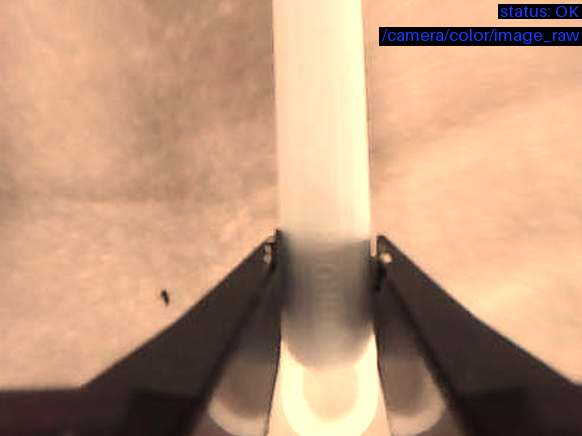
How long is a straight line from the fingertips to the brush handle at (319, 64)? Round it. About 4 cm
